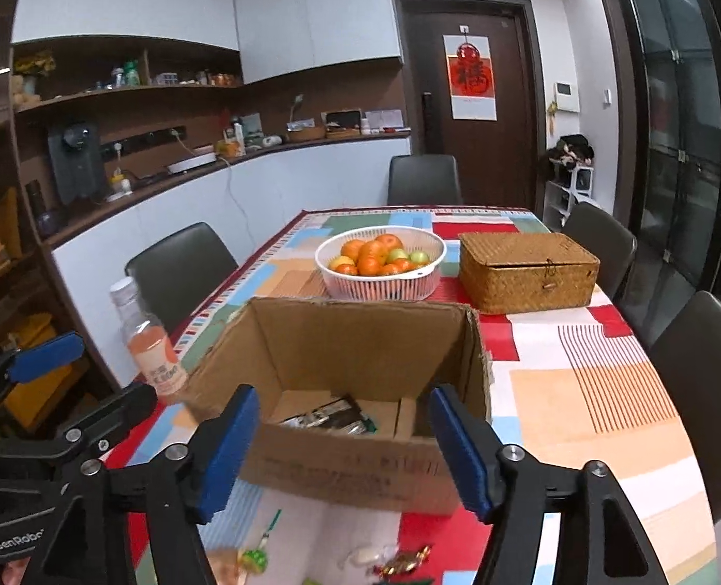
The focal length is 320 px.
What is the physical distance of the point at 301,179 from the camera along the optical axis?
1.98 m

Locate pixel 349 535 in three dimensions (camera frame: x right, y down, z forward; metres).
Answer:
(-0.007, 0.228, 0.237)

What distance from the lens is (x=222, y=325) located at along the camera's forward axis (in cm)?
56.4

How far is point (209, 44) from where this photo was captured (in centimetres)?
125.7

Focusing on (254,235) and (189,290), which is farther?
(254,235)

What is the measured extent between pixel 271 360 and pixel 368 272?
0.813 ft

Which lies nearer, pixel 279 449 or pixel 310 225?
pixel 279 449

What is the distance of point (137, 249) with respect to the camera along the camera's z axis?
3.095ft

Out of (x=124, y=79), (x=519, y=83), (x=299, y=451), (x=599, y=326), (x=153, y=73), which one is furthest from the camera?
(x=519, y=83)

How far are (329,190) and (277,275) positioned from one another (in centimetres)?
140.1

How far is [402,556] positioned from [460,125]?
2.44 m

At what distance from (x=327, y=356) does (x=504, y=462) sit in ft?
0.95

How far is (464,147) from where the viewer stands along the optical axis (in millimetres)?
2113

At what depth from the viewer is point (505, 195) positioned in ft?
7.31

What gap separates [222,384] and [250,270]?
53.8 cm

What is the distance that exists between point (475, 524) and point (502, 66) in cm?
256.8

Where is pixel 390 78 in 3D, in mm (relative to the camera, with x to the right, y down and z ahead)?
(220, -1436, 1790)

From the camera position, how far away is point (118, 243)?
33.64 inches

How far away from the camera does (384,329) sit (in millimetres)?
314

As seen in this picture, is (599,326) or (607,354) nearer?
(607,354)

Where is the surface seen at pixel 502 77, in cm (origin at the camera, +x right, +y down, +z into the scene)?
(105.2, -156.8, 176.9)

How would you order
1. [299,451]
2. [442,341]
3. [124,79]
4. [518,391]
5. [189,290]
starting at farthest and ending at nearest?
[124,79] → [189,290] → [518,391] → [442,341] → [299,451]

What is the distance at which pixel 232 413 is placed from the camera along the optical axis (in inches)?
3.86
